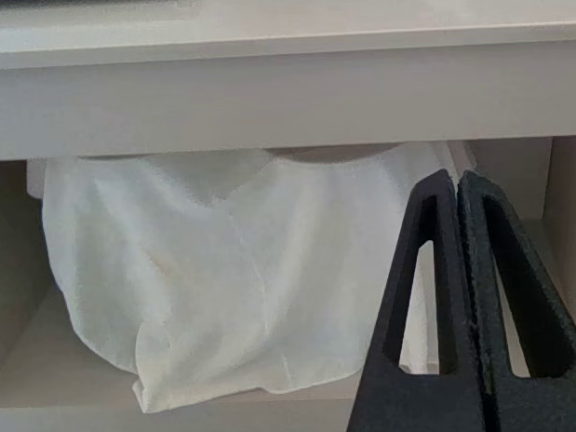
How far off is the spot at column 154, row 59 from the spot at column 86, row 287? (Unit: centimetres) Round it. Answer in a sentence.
The distance of the spot at column 86, row 287 from the spot at column 154, row 59 is about 41 cm.

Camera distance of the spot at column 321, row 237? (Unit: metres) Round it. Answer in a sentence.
The spot at column 321, row 237 has a depth from the camera of 0.71 m.

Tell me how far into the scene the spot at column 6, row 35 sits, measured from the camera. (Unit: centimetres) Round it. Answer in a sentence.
The distance between the lens and the spot at column 6, row 35 is 54 cm.

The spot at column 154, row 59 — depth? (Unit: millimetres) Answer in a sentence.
The z-distance from the camera to the spot at column 154, row 59 is 501 mm.

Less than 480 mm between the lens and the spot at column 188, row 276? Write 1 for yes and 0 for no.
0

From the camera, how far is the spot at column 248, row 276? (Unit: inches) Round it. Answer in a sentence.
The camera is separated from the spot at column 248, row 276 by 30 in.

